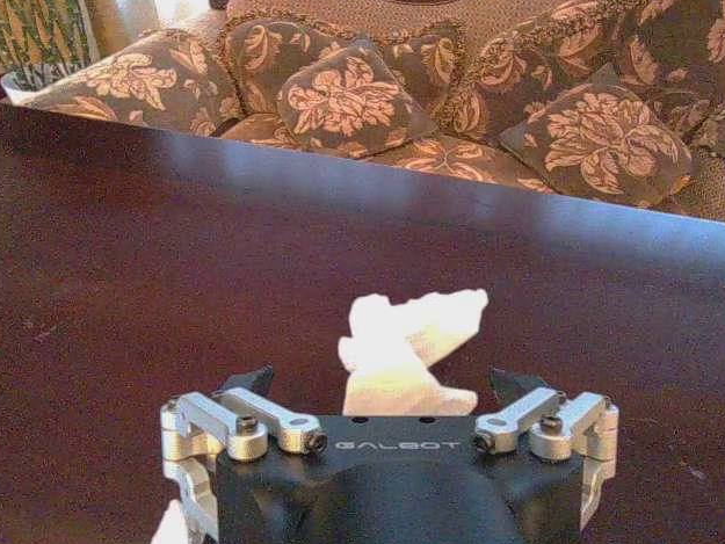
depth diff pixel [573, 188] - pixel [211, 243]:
75.3 cm
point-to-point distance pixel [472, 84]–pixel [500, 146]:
19.0 cm
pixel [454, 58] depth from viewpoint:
126.7 cm
